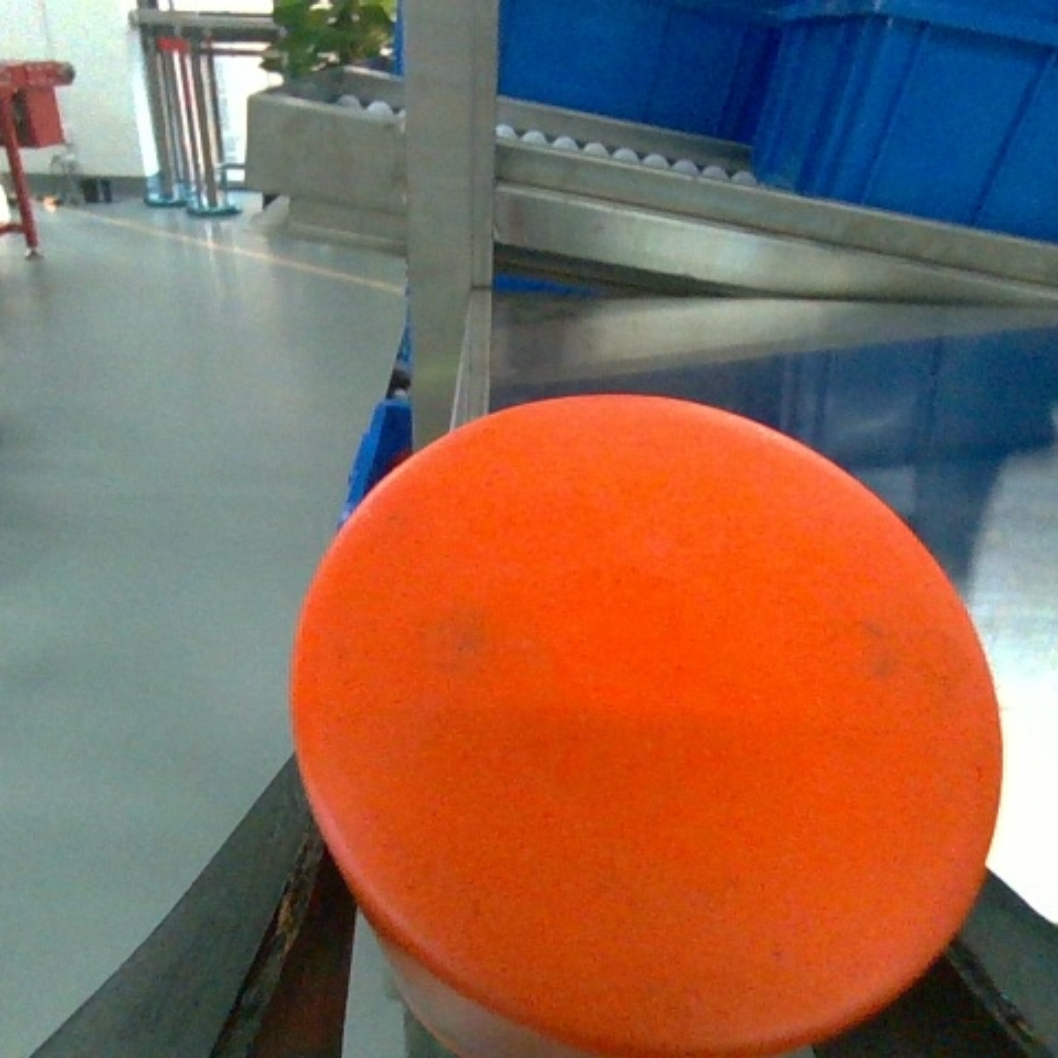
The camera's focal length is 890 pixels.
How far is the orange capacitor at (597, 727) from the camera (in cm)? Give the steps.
Physical size ~ 5.0 cm
Endpoints: (296, 727), (997, 727)
Size in the image = 997 - 296 = 701 px
Distance from the camera = focal length * physical size / size in the image = 890 * 5.0 / 701 = 6.3 cm
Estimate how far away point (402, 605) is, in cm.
6.3
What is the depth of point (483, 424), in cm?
6.5
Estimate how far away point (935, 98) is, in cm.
71.2
